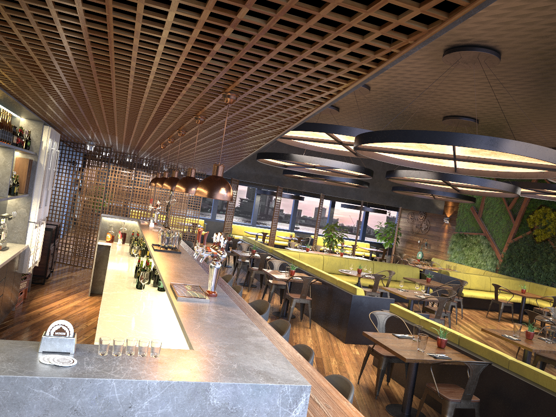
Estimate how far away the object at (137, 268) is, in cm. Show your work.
Edges: (140, 256), (135, 278)
Physical size ≈ 26.8 cm
Apparent size = sqrt((140 - 135)^2 + (278 - 256)^2) = 23 px
Focal length ≈ 480 px
Distance from the camera = focal length * physical size / apparent size = 480 * 26.8 / 23 = 559.3 cm
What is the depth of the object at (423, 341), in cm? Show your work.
Edges: (423, 333), (420, 351)
Physical size ≈ 19.2 cm
Apparent size = sqrt((423 - 420)^2 + (351 - 333)^2) = 18 px
Distance from the camera = focal length * physical size / apparent size = 480 * 19.2 / 18 = 512.0 cm
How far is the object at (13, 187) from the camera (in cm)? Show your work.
Edges: (11, 177), (9, 195)
Physical size ≈ 22.2 cm
Apparent size = sqrt((11 - 9)^2 + (195 - 177)^2) = 18 px
Distance from the camera = focal length * physical size / apparent size = 480 * 22.2 / 18 = 592.0 cm
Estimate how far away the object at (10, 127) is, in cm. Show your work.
Edges: (9, 116), (10, 143)
Physical size ≈ 29.9 cm
Apparent size = sqrt((10 - 9)^2 + (143 - 116)^2) = 27 px
Distance from the camera = focal length * physical size / apparent size = 480 * 29.9 / 27 = 531.6 cm
